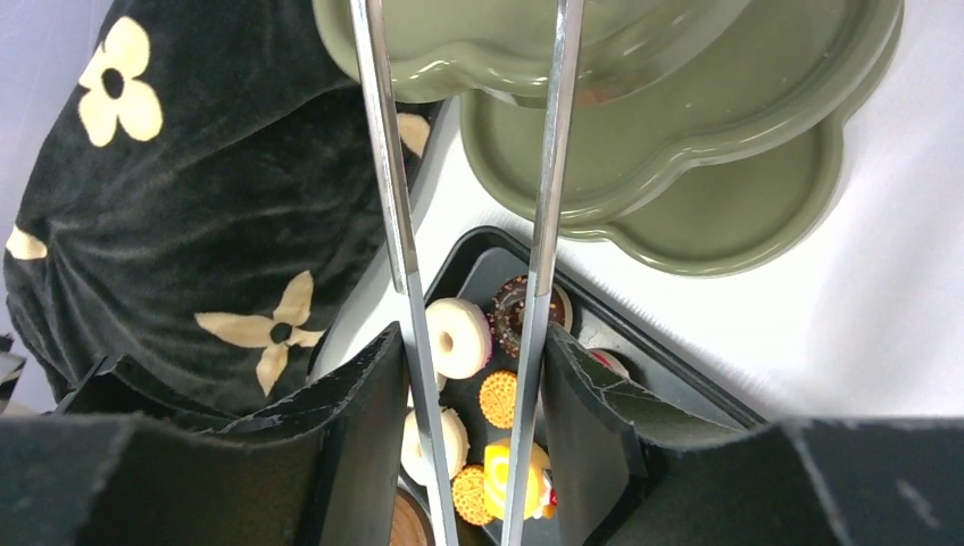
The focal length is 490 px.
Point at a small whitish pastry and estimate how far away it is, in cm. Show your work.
Position in the image: (459, 336)
Endpoints: (454, 298), (466, 378)
Size in pixels = sqrt((466 - 454)^2 + (378 - 298)^2) = 81 px
Real size ≈ 6.6 cm
Depth = focal length * real size / size in pixels = 490 * 6.6 / 81 = 39.9 cm
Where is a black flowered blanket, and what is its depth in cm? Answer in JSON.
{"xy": [199, 233], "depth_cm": 40.3}
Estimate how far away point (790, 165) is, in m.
0.318
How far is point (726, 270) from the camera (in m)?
0.331
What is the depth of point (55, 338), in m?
0.470
